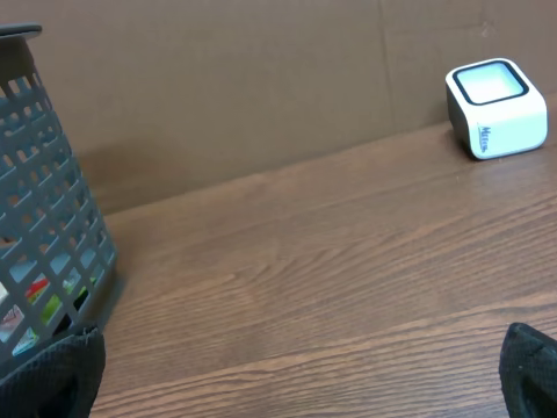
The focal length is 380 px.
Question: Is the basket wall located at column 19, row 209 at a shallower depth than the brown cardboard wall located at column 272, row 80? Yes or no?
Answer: Yes.

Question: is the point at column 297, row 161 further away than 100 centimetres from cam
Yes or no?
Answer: No.

